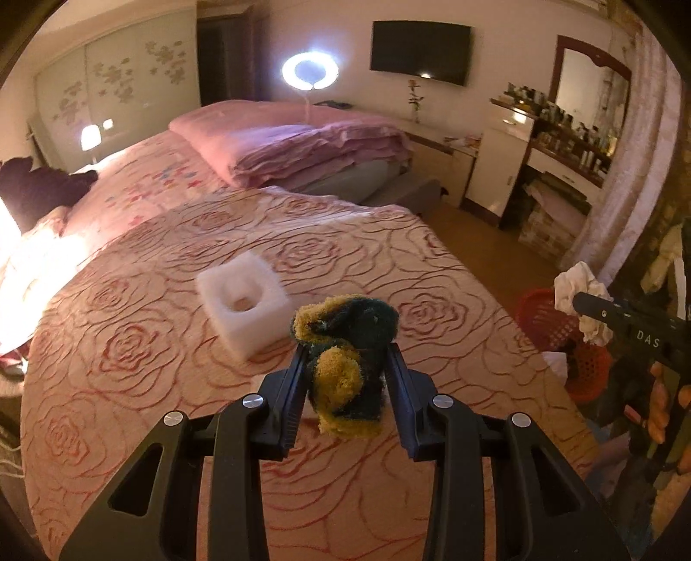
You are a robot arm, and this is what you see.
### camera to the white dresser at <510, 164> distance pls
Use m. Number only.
1.220

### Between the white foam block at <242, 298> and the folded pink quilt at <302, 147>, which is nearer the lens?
white foam block

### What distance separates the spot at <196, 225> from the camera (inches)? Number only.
14.8

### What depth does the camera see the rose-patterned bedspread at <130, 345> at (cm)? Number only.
19.8

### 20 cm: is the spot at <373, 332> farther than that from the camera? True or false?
False.

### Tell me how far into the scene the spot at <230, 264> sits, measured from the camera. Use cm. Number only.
22.3

